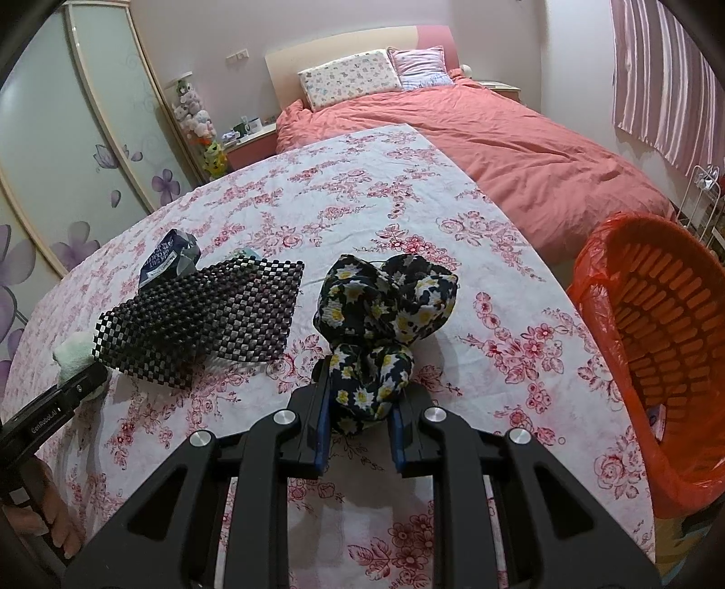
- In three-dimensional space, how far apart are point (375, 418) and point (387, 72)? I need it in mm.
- approx 2205 mm
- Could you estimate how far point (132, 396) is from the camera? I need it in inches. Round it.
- Its depth is about 6 in.
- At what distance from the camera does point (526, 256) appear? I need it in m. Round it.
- Estimated at 0.16 m.
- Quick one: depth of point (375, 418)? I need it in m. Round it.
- Around 0.08 m.
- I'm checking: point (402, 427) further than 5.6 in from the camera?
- no
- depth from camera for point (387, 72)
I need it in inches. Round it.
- Looks like 61 in.
